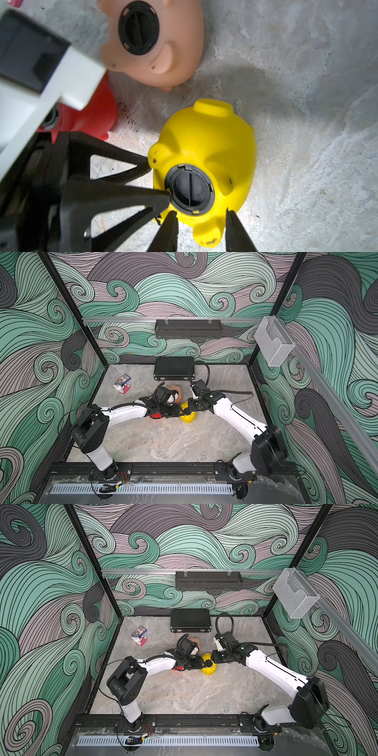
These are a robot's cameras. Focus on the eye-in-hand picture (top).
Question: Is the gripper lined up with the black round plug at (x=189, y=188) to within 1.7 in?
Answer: yes

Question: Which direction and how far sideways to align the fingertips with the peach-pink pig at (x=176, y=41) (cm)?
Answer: Close to 2.1 cm to the left.

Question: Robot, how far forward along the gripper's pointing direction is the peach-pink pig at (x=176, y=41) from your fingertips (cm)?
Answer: Still 10.7 cm.

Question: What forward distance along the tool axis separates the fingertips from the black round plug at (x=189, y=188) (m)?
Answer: 0.046 m forward.

